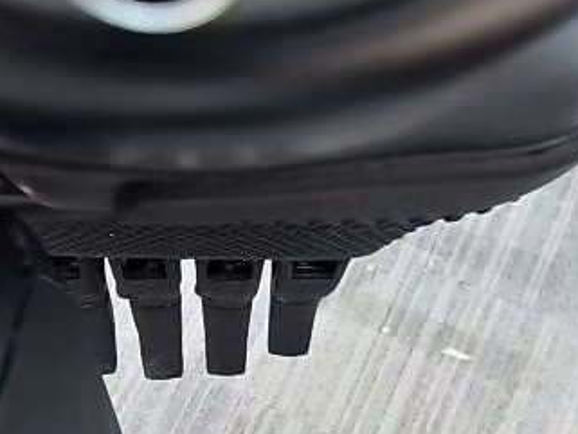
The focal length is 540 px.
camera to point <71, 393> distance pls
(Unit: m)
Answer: 0.060 m
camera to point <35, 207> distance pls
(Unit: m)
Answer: 0.064 m
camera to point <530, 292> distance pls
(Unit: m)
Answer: 0.653 m
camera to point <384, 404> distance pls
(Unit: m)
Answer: 0.605 m
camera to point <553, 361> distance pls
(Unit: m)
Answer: 0.628 m
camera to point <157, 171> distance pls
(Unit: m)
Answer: 0.060 m
